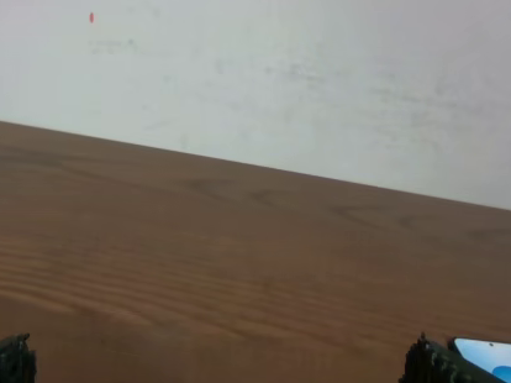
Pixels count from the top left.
left-right and up-down from the tool axis to the phone - Right 24.5 cm, then down 18.7 cm
fingertip approach distance the phone - 18.1 cm
